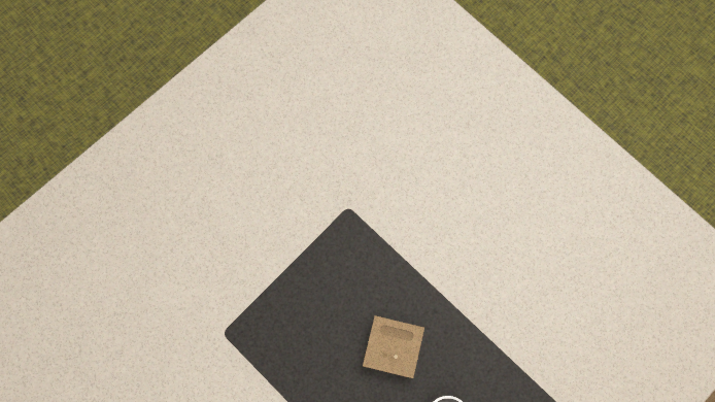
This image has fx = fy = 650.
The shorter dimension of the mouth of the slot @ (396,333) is 13 mm.
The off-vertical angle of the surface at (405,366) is 90 degrees.
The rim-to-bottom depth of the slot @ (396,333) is 8 mm.
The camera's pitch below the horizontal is 76 degrees.
